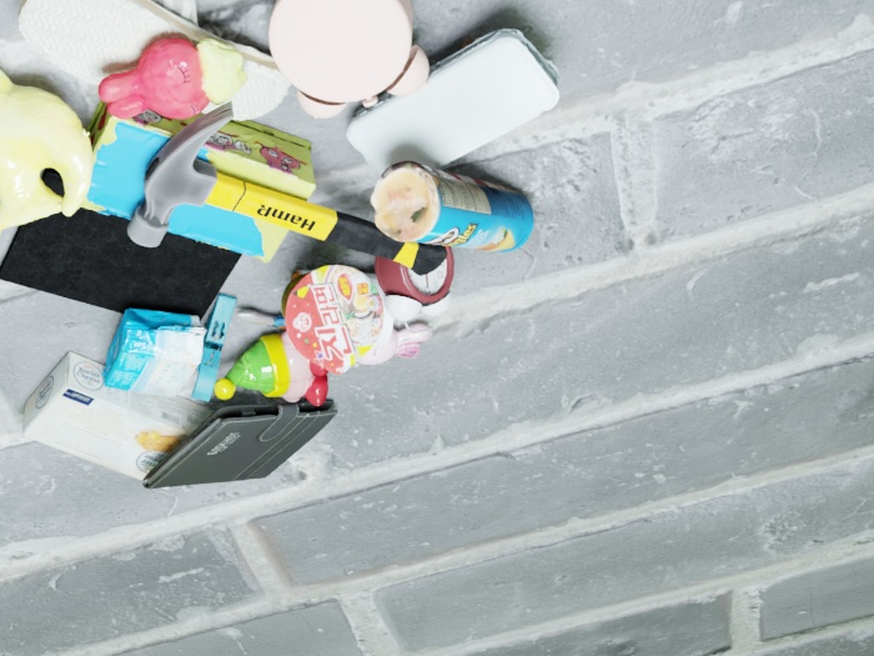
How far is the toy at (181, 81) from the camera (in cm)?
103.3
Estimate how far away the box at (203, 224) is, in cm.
114.6
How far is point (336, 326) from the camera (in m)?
1.128
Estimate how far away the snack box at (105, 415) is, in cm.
138.2
